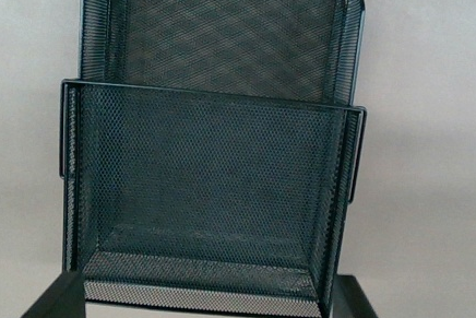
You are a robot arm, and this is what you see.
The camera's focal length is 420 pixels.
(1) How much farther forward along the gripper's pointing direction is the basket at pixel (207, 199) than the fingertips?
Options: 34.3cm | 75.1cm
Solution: 34.3cm
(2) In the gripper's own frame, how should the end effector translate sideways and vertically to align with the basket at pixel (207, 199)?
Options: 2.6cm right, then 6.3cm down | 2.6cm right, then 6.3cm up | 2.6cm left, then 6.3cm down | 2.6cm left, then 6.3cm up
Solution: 2.6cm left, then 6.3cm down
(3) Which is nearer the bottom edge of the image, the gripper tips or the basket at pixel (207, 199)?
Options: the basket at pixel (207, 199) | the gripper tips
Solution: the gripper tips
